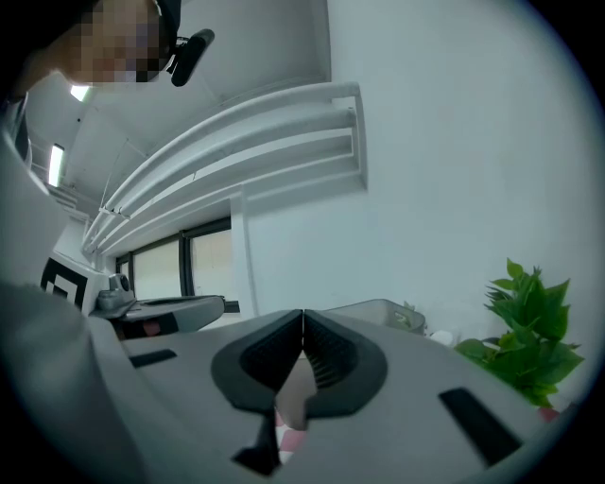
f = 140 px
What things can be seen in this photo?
There is a black gripper, a grey table, a green plant, a pale bin, white pipes, windows, ceiling lights and part of a person.
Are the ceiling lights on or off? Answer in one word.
On
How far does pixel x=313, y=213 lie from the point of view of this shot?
The depth is 892 millimetres.
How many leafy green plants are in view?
Just one
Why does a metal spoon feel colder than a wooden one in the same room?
Metal conducts heat away from your hand faster than wood does.
